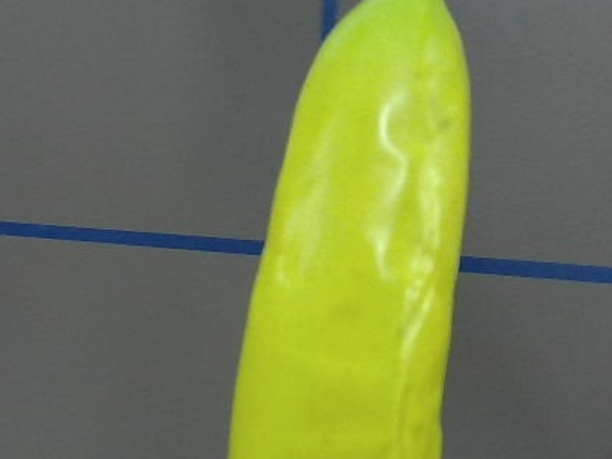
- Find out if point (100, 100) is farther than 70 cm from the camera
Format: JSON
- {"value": false}
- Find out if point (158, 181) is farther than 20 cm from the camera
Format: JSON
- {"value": true}
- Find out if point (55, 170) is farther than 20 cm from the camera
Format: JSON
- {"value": true}
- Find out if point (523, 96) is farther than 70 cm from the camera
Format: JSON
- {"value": false}
